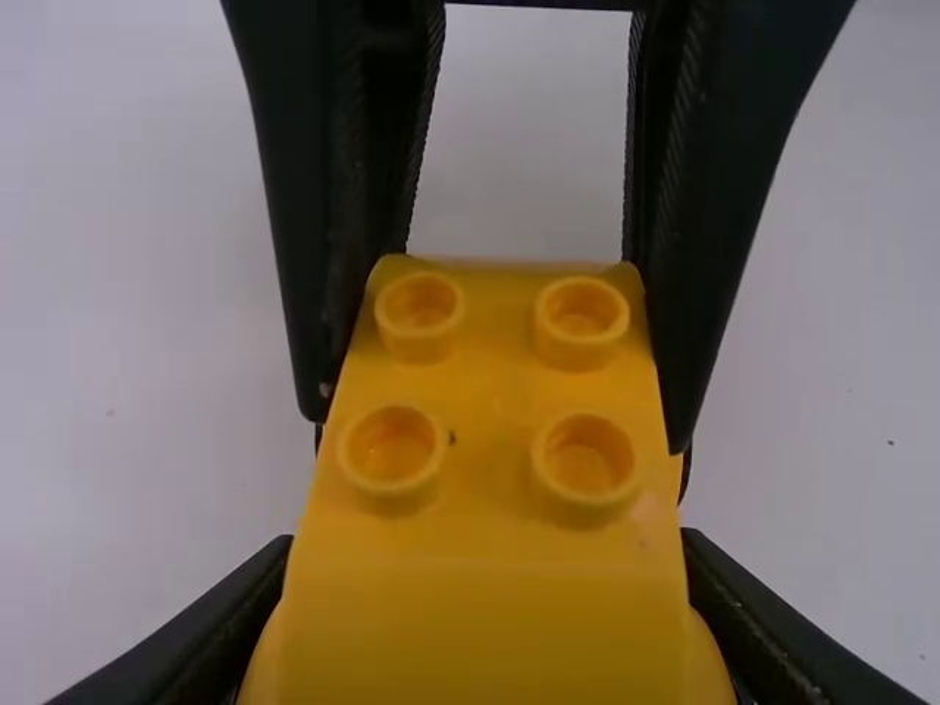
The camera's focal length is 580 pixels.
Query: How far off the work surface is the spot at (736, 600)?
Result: 1.5 inches
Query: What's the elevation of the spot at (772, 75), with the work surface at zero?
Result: 3.2 inches
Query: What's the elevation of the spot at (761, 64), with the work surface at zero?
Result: 3.2 inches
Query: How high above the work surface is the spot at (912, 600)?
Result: 0.0 inches
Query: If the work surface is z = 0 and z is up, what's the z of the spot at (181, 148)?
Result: 0.0 inches
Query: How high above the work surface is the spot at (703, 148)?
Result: 2.9 inches
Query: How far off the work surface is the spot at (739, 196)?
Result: 2.8 inches
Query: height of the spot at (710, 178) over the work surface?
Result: 2.8 inches
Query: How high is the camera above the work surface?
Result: 4.2 inches
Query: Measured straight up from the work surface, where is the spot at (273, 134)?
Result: 2.9 inches
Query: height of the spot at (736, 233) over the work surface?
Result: 2.7 inches
